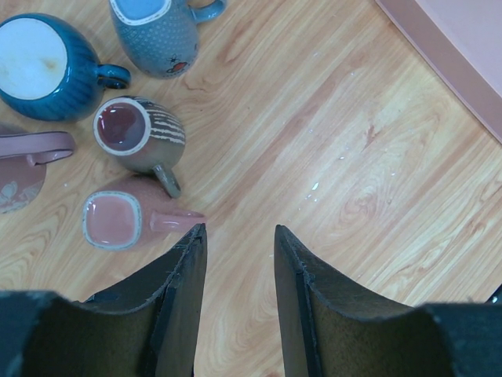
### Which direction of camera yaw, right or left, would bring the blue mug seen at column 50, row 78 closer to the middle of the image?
left

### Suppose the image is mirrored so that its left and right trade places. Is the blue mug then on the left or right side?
right

